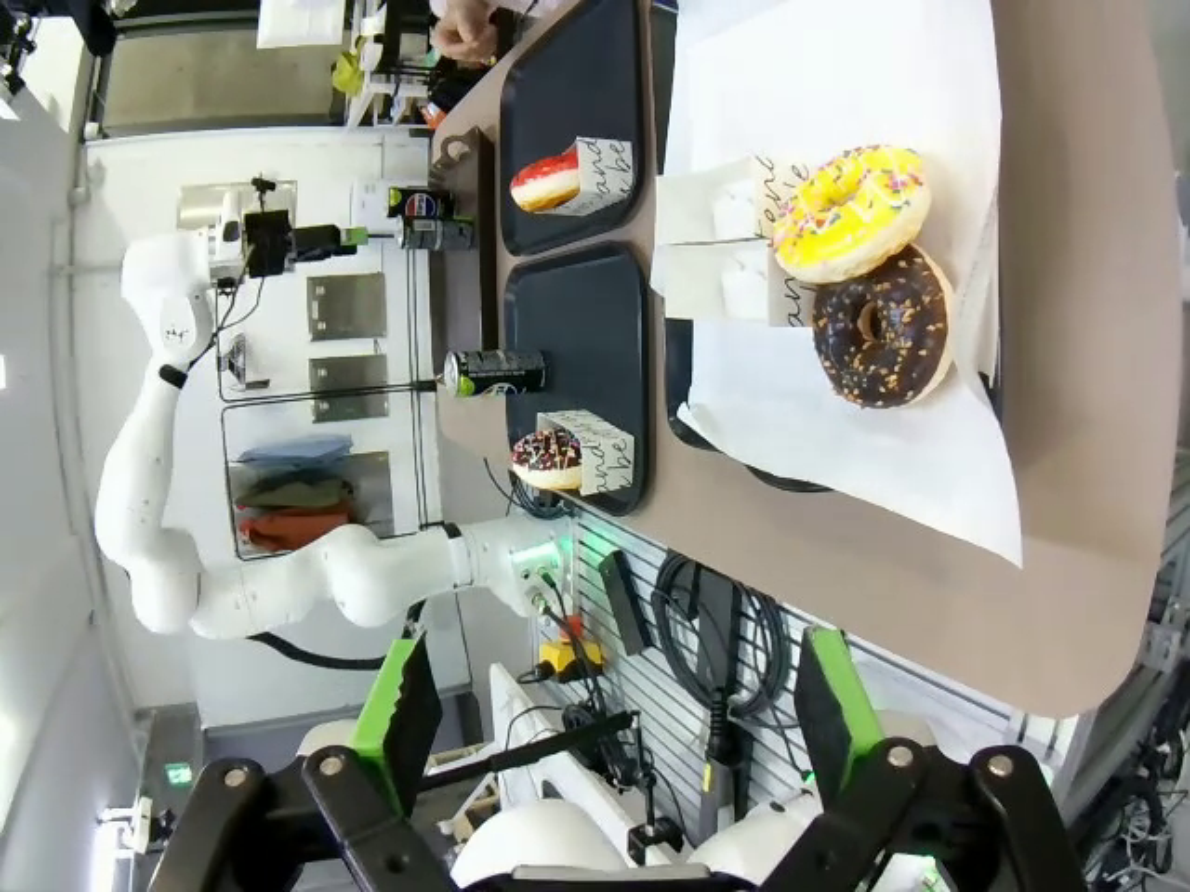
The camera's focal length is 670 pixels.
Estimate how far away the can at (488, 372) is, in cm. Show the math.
Actual size ≈ 11.8 cm
Edge pixels: (445, 374), (545, 370)
Size in pixels = √((545 − 445)² + (374 − 370)²) = 100 px
Distance from the camera = focal length × actual size / size in pixels = 670 × 11.8 / 100 = 79.1 cm
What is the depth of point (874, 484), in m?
0.356
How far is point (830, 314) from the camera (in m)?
0.347
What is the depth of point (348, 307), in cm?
424.0
